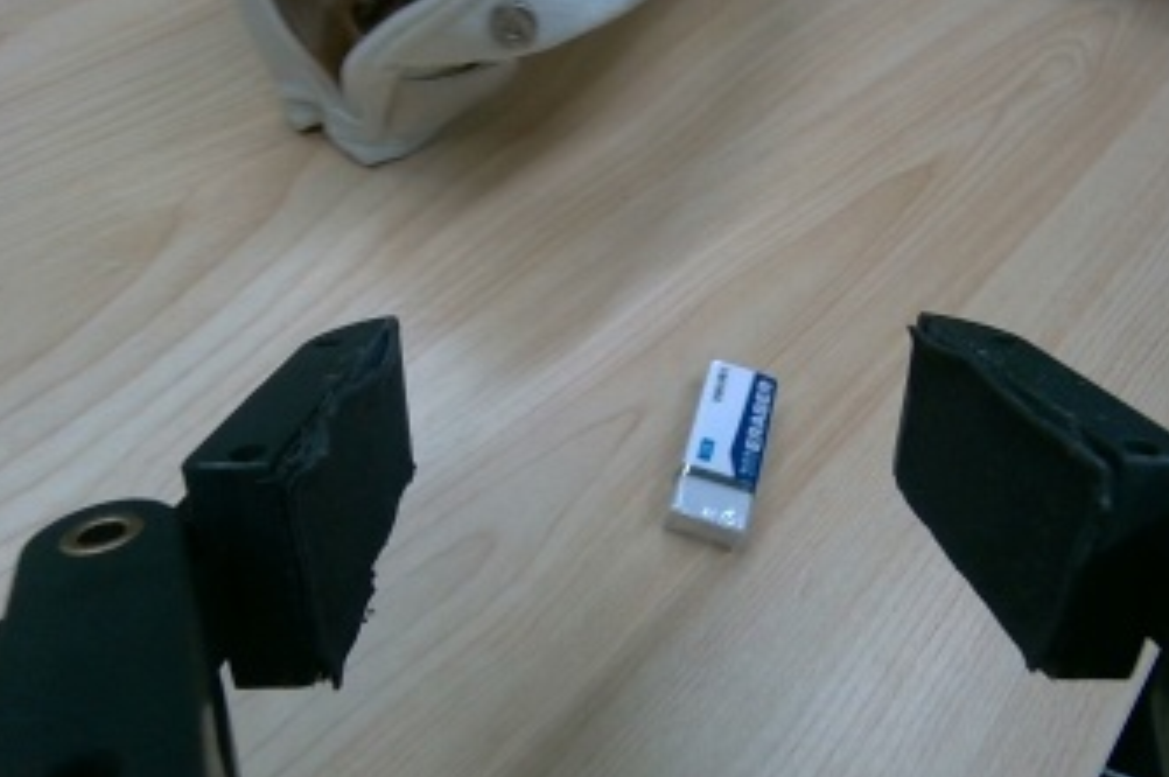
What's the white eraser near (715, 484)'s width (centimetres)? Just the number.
1.7

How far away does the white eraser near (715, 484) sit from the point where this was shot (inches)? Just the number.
6.8

